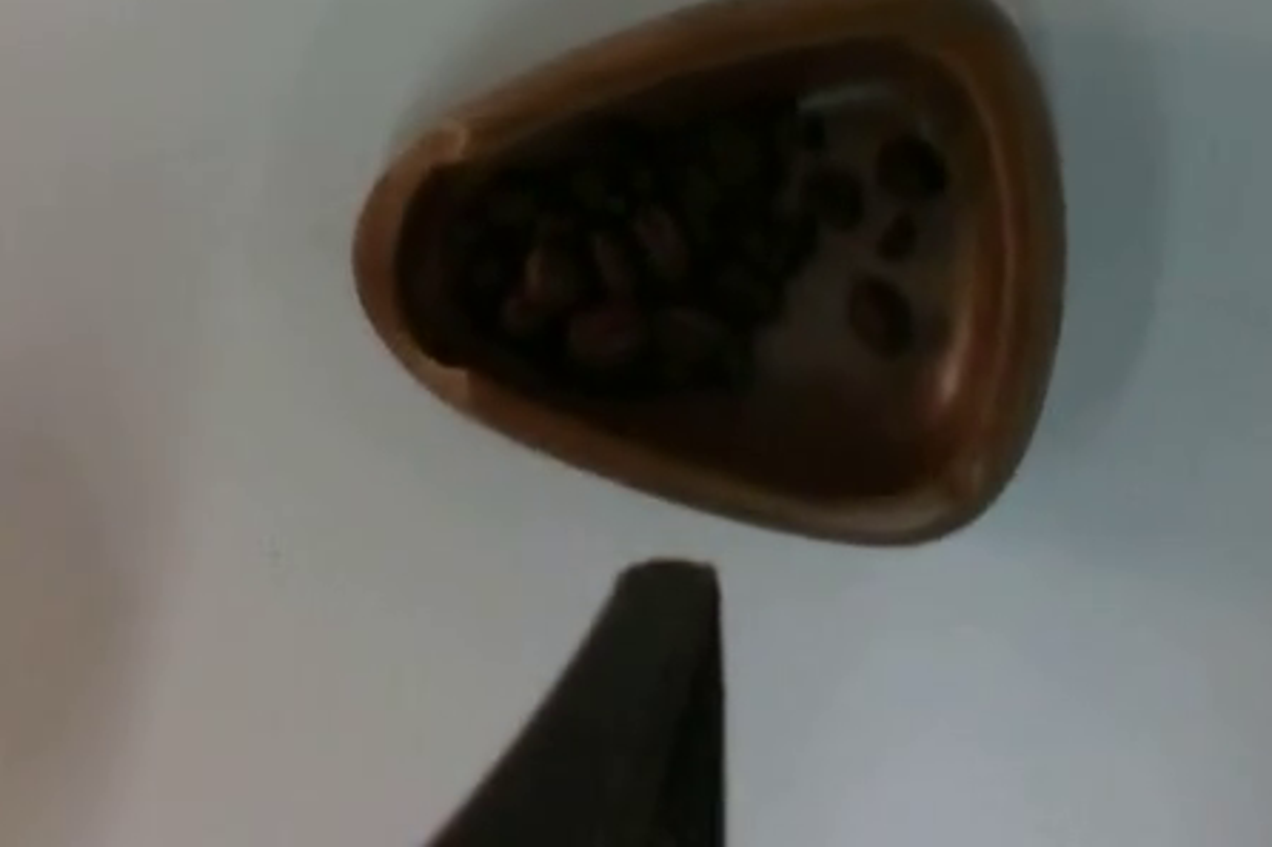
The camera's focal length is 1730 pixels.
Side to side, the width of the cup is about 6.8 cm.
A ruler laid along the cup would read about 9.7 cm.
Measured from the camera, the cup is 23.2 cm away.
